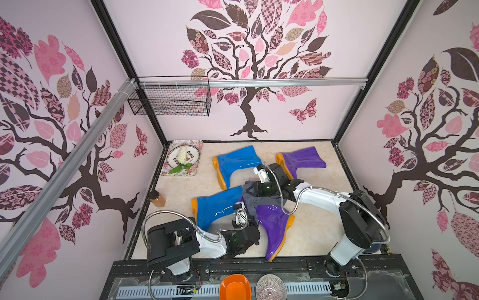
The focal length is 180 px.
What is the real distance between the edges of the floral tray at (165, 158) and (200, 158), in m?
0.215
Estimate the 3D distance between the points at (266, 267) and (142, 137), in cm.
90.7
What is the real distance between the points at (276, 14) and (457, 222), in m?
0.974
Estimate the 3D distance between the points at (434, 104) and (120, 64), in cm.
127.9
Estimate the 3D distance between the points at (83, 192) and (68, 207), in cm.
6.6
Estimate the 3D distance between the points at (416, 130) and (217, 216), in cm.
90.5
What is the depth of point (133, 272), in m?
0.759
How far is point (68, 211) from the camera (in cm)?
58.4
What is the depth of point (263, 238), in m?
0.831
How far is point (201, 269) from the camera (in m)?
0.750
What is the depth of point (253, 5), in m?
0.712
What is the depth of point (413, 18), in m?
0.724
